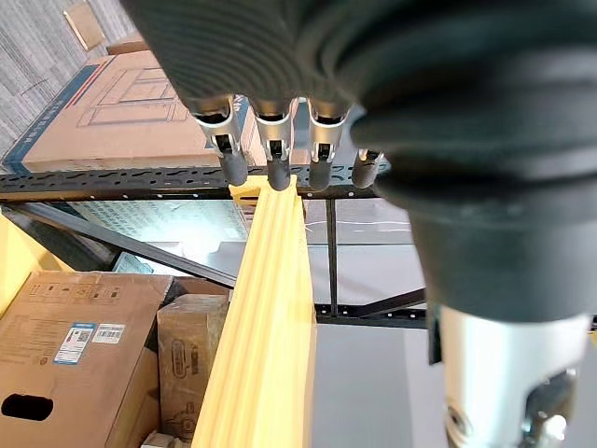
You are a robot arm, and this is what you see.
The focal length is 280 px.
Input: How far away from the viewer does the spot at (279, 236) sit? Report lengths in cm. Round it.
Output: 34
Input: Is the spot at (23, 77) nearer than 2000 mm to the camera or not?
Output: yes
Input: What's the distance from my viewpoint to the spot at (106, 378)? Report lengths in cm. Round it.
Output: 37
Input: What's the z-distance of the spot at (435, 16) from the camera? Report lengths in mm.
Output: 43
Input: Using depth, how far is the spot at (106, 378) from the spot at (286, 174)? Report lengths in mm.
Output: 396
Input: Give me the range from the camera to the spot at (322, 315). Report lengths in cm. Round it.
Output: 72
